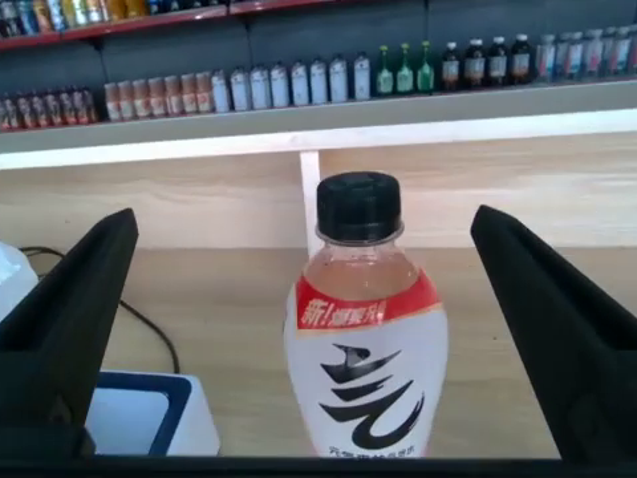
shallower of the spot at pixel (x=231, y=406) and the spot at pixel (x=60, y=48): The spot at pixel (x=231, y=406).
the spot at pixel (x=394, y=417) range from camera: 158 millimetres.
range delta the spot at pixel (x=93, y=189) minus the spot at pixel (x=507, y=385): 189 millimetres.
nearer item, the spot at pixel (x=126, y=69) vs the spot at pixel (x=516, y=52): The spot at pixel (x=516, y=52).
